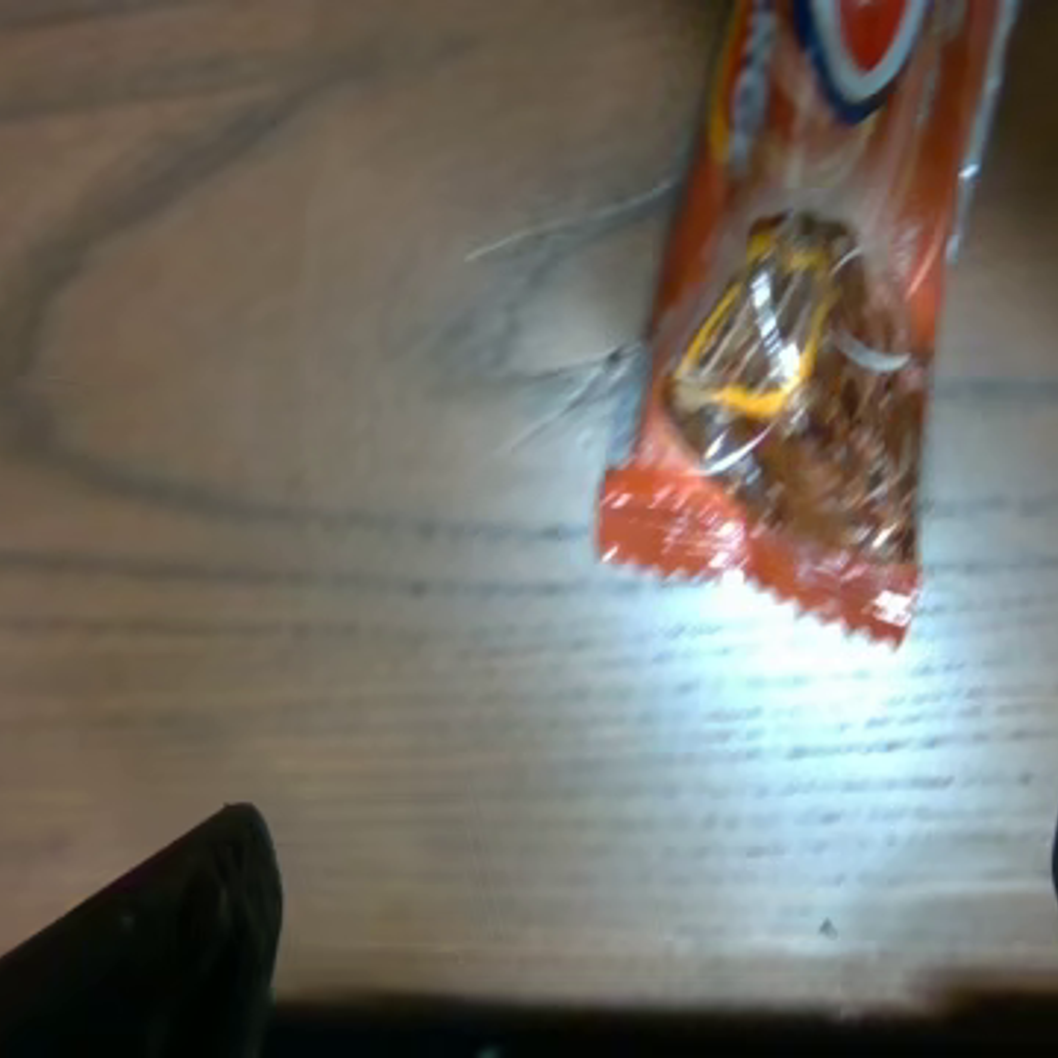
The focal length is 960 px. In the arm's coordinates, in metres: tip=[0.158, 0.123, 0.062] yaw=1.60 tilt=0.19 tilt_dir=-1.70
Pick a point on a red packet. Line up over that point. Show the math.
Red packet: pixel (759, 489)
Spot straight below the gripper: (718, 597)
Error right in the picture: about 0.006 m
Error up in the picture: about 0.021 m
Picture right, in the arm's axes = (cos(yaw), sin(yaw)) = (cos(1.60), sin(1.60)) = (-0.029, 1.000)
Picture up, in the arm's axes = (-sin(yaw), cos(yaw)) = (-1.000, -0.029)
Move = error right * picture right + error up * picture up = 0.006 * (-0.029, 1.000) + 0.021 * (-1.000, -0.029) = (-0.021, 0.005) m
Target = tip + move = (0.158, 0.123) + (-0.021, 0.005) = (0.137, 0.128) m
Length of the move = sqrt((-0.021)^2 + 0.005^2) = 0.022 m
Lined up already (within 0.02 m)? 0.022 >= 0.02, so no
